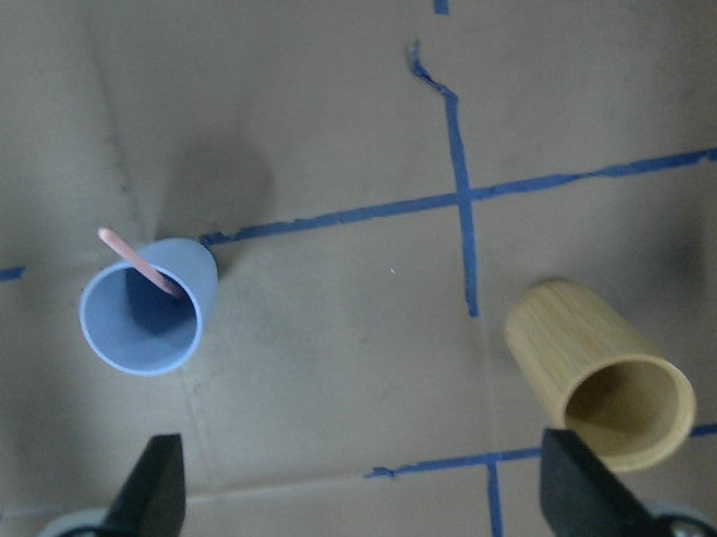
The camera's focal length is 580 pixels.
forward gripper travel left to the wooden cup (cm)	26.5
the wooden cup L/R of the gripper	right
